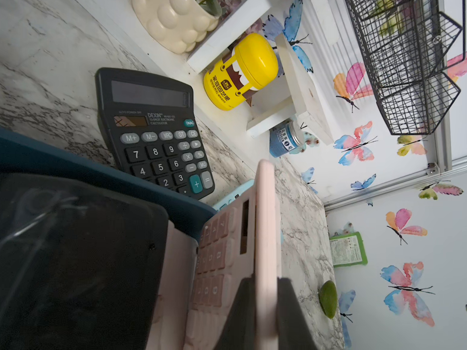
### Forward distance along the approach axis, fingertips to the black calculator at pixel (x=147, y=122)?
Estimated 6.3 in.

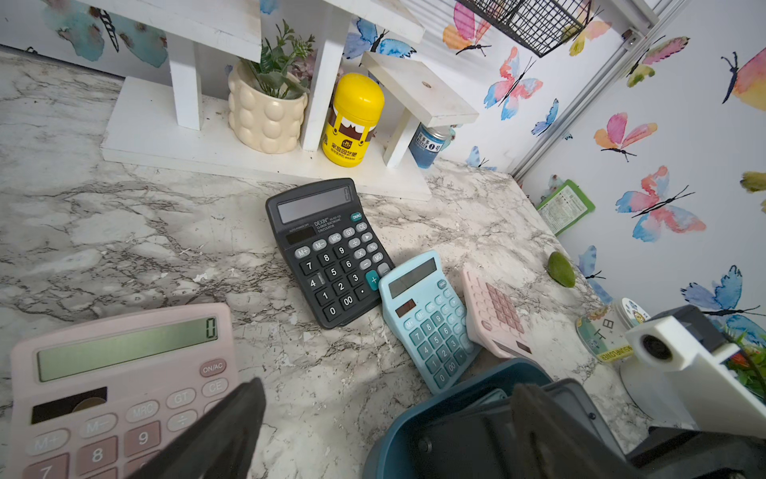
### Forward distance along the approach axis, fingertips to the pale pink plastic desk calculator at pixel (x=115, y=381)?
Estimated 2.6 in.

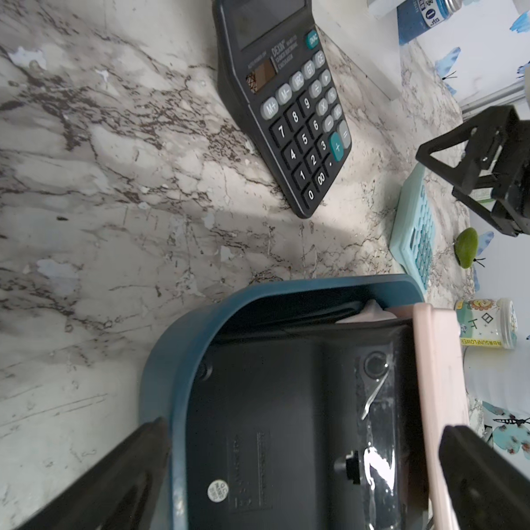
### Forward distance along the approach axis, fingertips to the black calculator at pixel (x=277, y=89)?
Estimated 7.0 in.

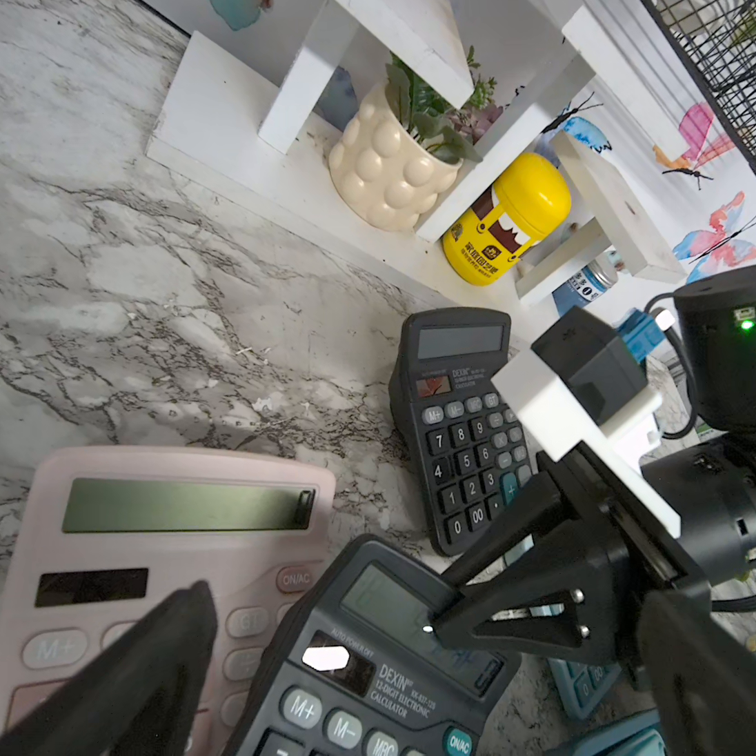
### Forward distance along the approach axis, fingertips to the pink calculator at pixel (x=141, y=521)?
Estimated 2.8 in.

